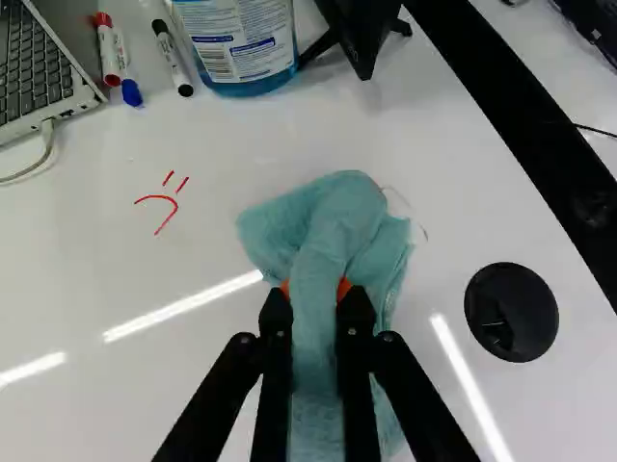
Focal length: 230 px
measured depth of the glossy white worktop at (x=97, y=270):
22.6cm
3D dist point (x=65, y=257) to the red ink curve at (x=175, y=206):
12.3cm
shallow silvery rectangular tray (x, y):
not found
